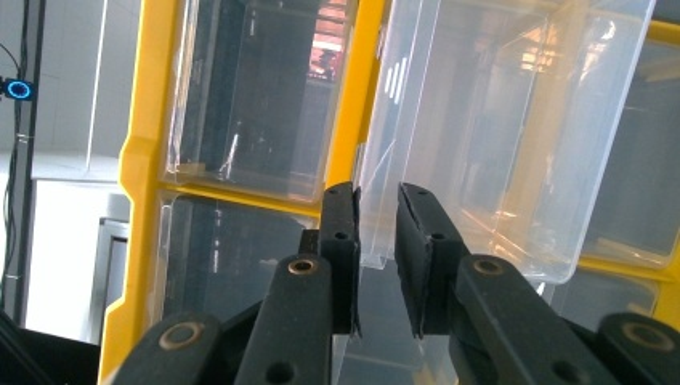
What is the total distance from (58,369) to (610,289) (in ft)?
4.92

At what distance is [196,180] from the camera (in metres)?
0.18

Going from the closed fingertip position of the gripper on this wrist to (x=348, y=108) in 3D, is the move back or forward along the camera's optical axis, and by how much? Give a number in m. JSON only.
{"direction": "forward", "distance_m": 0.058}

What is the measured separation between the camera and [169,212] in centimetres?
17.5

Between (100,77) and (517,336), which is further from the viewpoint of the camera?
(100,77)

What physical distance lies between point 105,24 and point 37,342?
1.14 m

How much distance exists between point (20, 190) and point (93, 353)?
683 mm

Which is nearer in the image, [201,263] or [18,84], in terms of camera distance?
[201,263]

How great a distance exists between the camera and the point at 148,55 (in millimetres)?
162

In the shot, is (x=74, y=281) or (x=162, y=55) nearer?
(x=162, y=55)

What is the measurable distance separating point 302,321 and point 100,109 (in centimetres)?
160.8

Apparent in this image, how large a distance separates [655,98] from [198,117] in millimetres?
232

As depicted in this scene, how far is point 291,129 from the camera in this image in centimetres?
18.1

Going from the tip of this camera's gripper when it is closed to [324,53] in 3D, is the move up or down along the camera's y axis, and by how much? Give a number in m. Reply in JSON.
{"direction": "up", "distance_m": 0.077}

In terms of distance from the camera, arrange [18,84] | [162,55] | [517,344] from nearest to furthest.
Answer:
1. [517,344]
2. [162,55]
3. [18,84]

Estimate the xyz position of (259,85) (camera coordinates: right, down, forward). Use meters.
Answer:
(-0.041, -0.055, 0.179)

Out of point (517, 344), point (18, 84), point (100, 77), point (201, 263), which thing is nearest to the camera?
point (517, 344)

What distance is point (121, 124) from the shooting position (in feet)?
4.42

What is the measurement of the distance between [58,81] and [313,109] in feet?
5.01

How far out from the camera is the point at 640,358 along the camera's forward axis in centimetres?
5.2

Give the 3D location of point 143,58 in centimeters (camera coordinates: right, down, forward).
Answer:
(-9.2, -6.3, 16.2)

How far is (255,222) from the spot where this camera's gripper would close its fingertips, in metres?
0.09

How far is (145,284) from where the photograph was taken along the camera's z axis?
6.93 inches

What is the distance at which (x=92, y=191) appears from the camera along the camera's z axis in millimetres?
1325

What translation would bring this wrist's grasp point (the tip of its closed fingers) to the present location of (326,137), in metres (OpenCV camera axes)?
(-0.017, -0.035, 0.068)

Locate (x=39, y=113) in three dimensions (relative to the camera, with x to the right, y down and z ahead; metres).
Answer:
(-1.104, -0.291, 1.268)

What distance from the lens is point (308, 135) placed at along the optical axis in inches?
7.12
